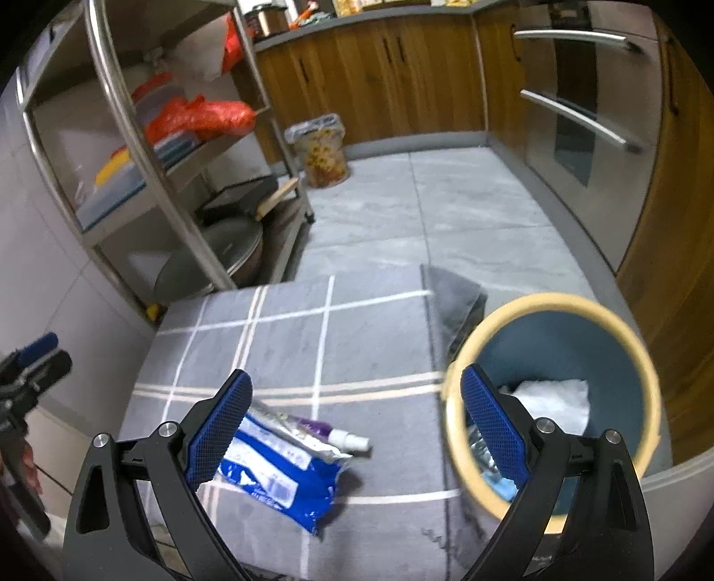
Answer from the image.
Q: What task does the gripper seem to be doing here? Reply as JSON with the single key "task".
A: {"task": "clearing rubbish from a cloth-covered table into a bin"}
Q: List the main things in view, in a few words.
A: checked cloth, blue and white packet, small tube, bins, metal shelf, cabinets, oven, gripper
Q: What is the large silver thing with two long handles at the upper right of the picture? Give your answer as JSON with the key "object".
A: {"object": "built-in oven"}
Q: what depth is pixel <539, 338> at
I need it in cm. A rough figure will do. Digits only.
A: 30
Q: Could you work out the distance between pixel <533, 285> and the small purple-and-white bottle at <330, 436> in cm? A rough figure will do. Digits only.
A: 61
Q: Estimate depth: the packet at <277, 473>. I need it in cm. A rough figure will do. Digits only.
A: 21
